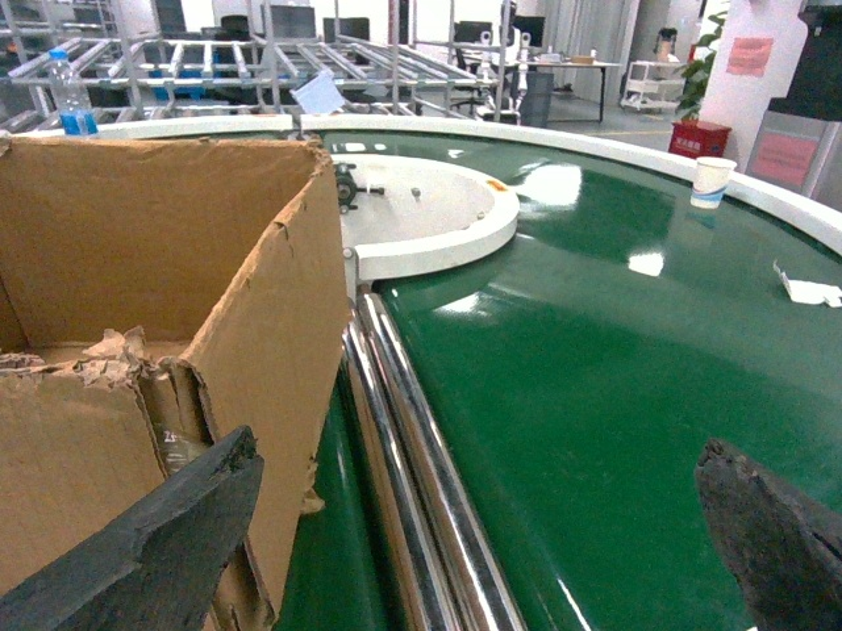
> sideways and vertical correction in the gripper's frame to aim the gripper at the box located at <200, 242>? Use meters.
left 0.217; down 0.098
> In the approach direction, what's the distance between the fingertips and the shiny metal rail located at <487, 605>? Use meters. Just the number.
0.106
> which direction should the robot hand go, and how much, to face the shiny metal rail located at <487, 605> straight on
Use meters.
right 0.023; down 0.223
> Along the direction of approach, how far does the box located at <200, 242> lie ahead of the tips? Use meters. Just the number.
0.359
